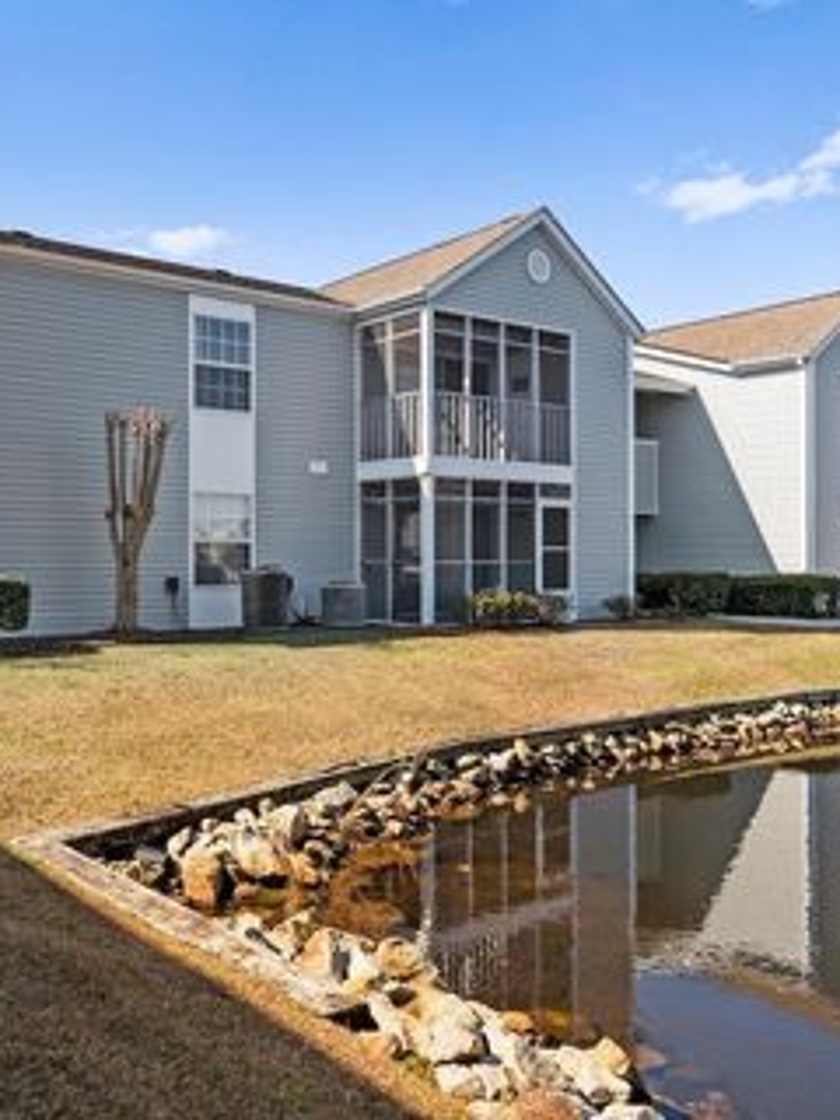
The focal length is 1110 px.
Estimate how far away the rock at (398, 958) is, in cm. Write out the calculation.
Edges: (375, 958), (427, 958)
Actual size: about 31.3 cm
Size in pixels = 427 - 375 = 52 px
Depth = focal length * actual size / size in pixels = 1110 * 31.3 / 52 = 668.1 cm
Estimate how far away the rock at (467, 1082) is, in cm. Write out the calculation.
Edges: (436, 1082), (509, 1082)
Actual size: about 33.1 cm
Size in pixels = 509 - 436 = 73 px
Depth = focal length * actual size / size in pixels = 1110 * 33.1 / 73 = 503.3 cm
